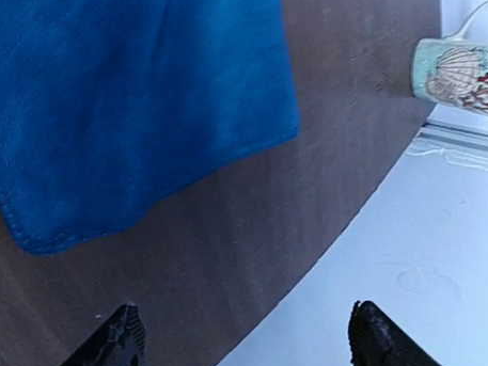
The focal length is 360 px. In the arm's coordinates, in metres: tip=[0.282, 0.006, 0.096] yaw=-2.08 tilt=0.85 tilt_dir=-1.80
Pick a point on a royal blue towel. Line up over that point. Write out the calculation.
Royal blue towel: pixel (114, 20)
Going straight down, the gripper lands at: (114, 235)
Gap right in the picture ≈ 0.005 m
Gap up in the picture ≈ 0.088 m
Picture right, in the arm's axes = (cos(yaw), sin(yaw)) = (cos(-2.08), sin(-2.08)) = (-0.487, -0.873)
Picture up, in the arm's axes = (-sin(yaw), cos(yaw)) = (0.873, -0.487)
Move = gap right × picture right + gap up × picture up = 0.005 × (-0.487, -0.873) + 0.088 × (0.873, -0.487) = (0.074, -0.047) m
New position = tip + move = (0.282, 0.006) + (0.074, -0.047) = (0.356, -0.041) m
Distance to move = √(0.074² + (-0.047)²) = 0.088 m
Lined up before the move (within 0.02 m)? 0.088 ≥ 0.02, so no
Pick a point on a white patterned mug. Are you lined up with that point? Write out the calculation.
White patterned mug: pixel (473, 76)
Going straight down, the gripper lands at: (114, 235)
Gap right in the picture ≈ 0.355 m
Gap up in the picture ≈ 0.055 m
Picture right, in the arm's axes = (cos(yaw), sin(yaw)) = (cos(-2.08), sin(-2.08)) = (-0.487, -0.873)
Picture up, in the arm's axes = (-sin(yaw), cos(yaw)) = (0.873, -0.487)
Move = gap right × picture right + gap up × picture up = 0.355 × (-0.487, -0.873) + 0.055 × (0.873, -0.487) = (-0.125, -0.337) m
New position = tip + move = (0.282, 0.006) + (-0.125, -0.337) = (0.157, -0.331) m
Distance to move = √((-0.125)² + (-0.337)²) = 0.359 m
Lined up (within 0.02 m)? 0.359 ≥ 0.02, so no
